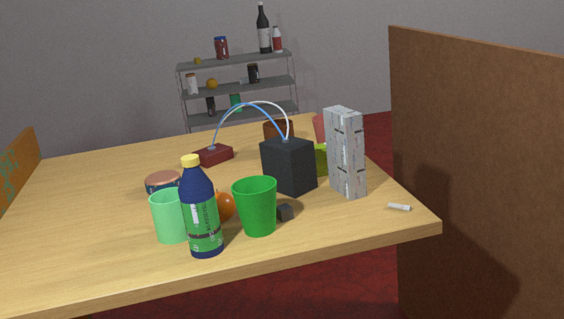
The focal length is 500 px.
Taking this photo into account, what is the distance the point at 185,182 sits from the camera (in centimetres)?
83.0

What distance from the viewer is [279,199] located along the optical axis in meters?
1.06

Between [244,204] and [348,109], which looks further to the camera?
[348,109]

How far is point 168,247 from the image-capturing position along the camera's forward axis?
36.38 inches

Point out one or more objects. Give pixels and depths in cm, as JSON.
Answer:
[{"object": "box", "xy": [345, 151], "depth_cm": 98.3}, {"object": "mug", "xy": [167, 216], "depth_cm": 91.1}, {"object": "battery", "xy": [399, 207], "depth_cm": 95.2}, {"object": "cup", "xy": [256, 205], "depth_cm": 88.4}]

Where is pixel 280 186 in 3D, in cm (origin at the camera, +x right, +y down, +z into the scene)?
(-0.4, 5.9, 107.7)

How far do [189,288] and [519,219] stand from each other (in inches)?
30.19

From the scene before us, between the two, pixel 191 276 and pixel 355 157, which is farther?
pixel 355 157

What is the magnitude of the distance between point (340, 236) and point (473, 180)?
0.57m

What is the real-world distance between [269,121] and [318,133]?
0.569 ft

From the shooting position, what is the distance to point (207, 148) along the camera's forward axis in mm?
1328

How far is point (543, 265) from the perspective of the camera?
108.5 cm

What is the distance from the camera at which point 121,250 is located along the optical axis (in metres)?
0.93

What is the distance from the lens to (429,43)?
1385mm

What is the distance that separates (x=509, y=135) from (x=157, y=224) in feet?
2.58

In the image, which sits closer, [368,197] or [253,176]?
[253,176]

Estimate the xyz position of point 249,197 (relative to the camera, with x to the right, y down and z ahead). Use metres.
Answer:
(-0.057, 0.066, 0.876)

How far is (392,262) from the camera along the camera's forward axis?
2313mm
